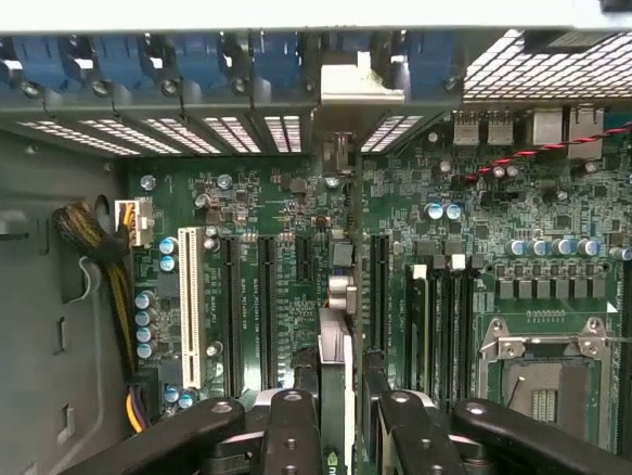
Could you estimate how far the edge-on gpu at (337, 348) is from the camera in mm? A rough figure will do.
Approx. 138 millimetres

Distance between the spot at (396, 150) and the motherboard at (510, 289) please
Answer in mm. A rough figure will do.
Approx. 97 millimetres

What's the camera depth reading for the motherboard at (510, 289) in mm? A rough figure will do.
Approx. 231 millimetres

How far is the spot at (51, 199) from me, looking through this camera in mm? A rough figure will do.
Approx. 172 millimetres

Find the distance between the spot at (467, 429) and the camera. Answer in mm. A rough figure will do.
Approx. 97 millimetres

